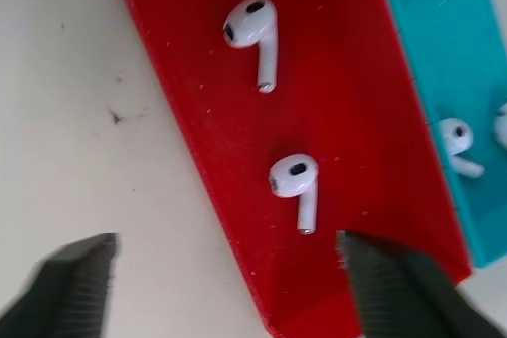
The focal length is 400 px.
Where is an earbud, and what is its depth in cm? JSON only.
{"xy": [249, 26], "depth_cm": 14.8}
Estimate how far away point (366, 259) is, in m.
0.089
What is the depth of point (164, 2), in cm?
15.2
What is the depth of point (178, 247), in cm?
16.7
